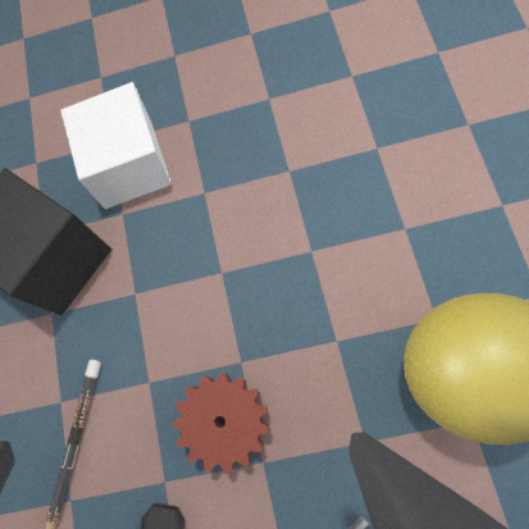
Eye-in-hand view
To point right at the pencil, I need to shift 0.07 metres to the left and 0.09 metres down.
From the hand's current position, the ball is to the right.
Measured from the fingertips, the gear is 0.10 metres away.
